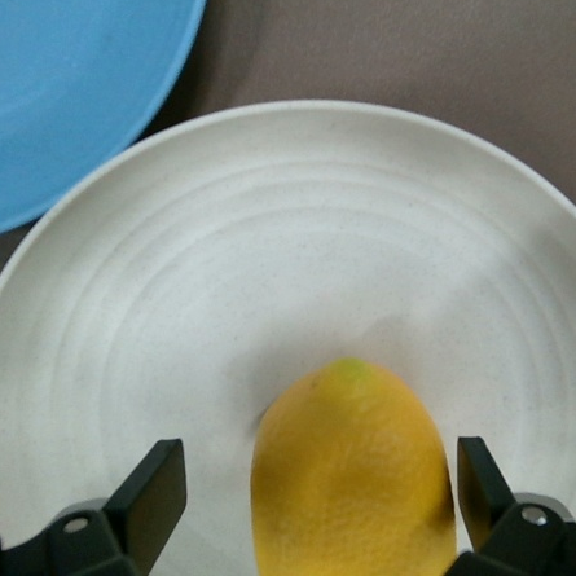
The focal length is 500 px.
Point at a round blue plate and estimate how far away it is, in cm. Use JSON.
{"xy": [61, 51], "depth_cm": 16.3}
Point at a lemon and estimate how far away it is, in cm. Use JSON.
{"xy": [348, 475], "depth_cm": 13.0}
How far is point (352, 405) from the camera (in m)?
0.139
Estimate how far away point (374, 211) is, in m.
0.164
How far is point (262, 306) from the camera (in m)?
0.171
